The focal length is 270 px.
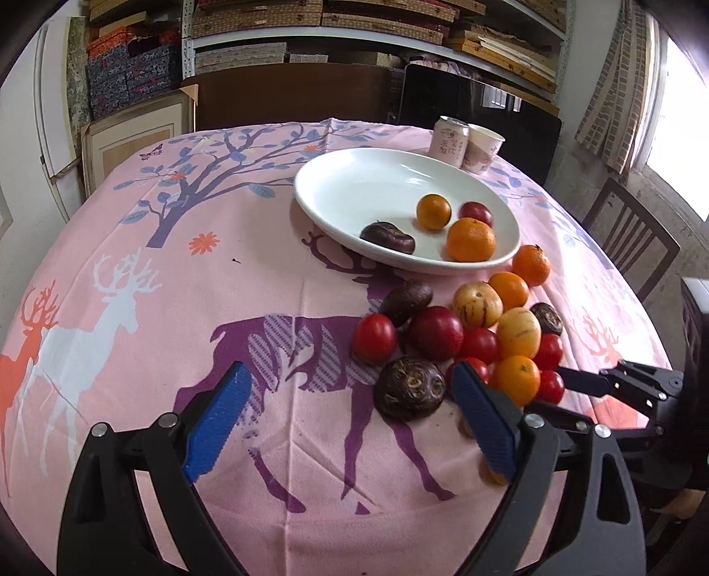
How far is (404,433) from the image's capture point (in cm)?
14.7

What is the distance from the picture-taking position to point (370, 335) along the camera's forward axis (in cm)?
16.3

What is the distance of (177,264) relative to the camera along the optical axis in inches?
8.46

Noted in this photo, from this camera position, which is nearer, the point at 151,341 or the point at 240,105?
the point at 151,341

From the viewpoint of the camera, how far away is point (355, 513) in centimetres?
11.2

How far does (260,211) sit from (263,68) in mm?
994

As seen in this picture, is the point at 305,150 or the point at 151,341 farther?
the point at 305,150

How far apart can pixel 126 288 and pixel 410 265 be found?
0.831 ft

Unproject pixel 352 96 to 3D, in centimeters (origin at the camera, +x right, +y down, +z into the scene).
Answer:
(0.6, -82.4, 93.6)

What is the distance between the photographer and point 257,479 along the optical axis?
0.391 ft

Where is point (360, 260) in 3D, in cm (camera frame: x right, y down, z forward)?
(0.8, -2.8, 24.2)

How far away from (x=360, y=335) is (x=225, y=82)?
120.0 centimetres

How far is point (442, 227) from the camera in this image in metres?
0.269

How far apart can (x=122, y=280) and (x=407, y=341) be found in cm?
26.1

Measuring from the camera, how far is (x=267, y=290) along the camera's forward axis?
0.681 ft

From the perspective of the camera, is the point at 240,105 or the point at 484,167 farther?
the point at 240,105

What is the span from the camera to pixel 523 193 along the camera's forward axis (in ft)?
1.319
